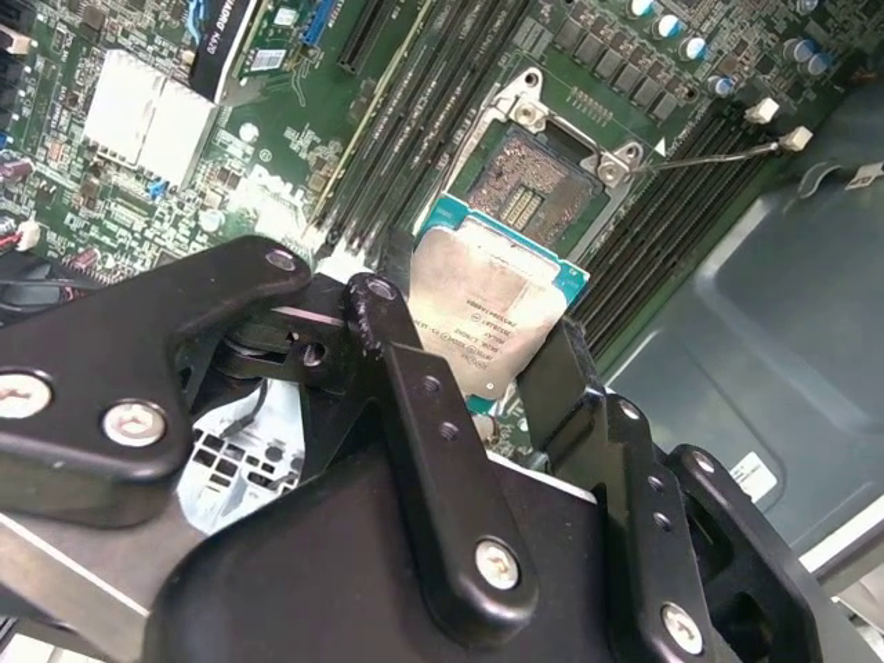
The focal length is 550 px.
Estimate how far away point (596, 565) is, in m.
0.08
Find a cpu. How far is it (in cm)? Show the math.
Pixel: (491, 305)
Edge pixels: (411, 273), (539, 347)
Apparent size = √((539 − 411)² + (347 − 273)²) = 148 px
Actual size ≈ 3.9 cm
Depth = focal length × actual size / apparent size = 550 × 3.9 / 148 = 14.5 cm
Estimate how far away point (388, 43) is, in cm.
22.7
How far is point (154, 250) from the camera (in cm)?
26.8
